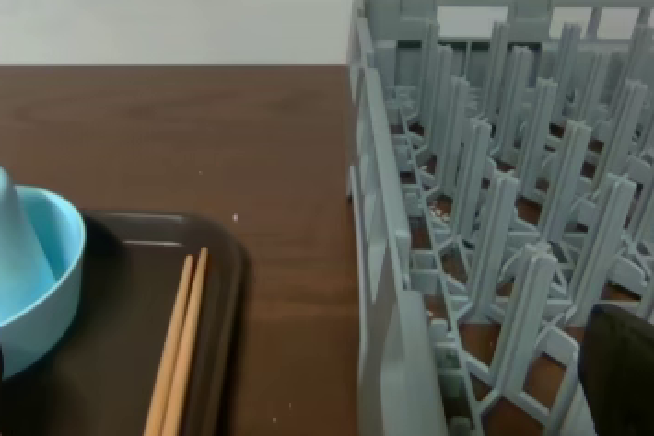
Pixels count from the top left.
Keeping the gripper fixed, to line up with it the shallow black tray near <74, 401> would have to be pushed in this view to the right.
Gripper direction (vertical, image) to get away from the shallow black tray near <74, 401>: up.
